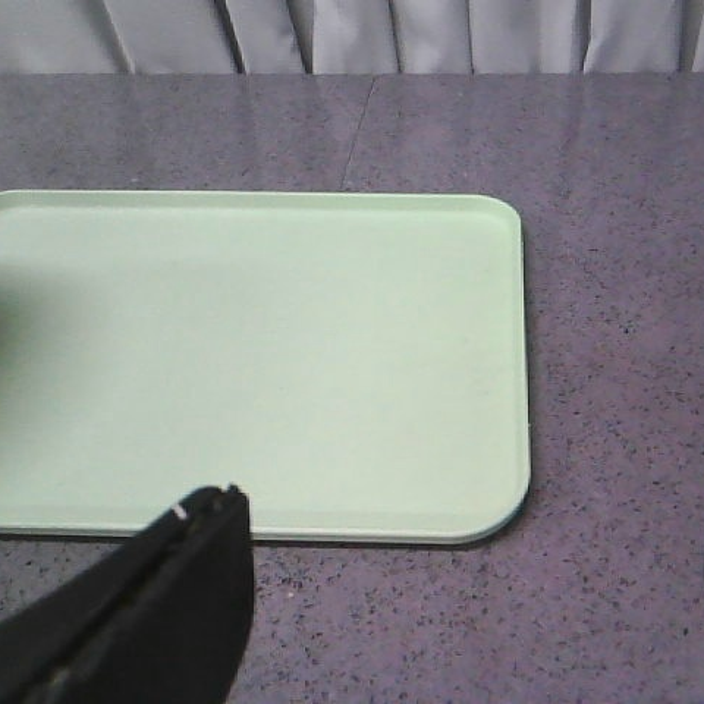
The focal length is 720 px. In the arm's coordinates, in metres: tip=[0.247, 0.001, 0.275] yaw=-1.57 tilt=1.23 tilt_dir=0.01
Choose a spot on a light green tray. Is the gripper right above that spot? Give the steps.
Light green tray: at (313, 351)
Going straight down, the gripper lands: below the picture
Offset right in the picture: about -0.090 m
Offset up in the picture: about 0.219 m
Picture right, in the arm's axes = (cos(yaw), sin(yaw)) = (cos(-1.57), sin(-1.57)) = (0.001, -1.000)
Picture up, in the arm's axes = (-sin(yaw), cos(yaw)) = (1.000, 0.001)
Move = offset right * picture right + offset up * picture up = -0.090 * (0.001, -1.000) + 0.219 * (1.000, 0.001) = (0.219, 0.090) m
New position = tip + move = (0.247, 0.001) + (0.219, 0.090) = (0.466, 0.091) m
Length of the move = sqrt(0.219^2 + 0.090^2) = 0.237 m
Lined up (within 0.02 m)? 0.237 >= 0.02, so no
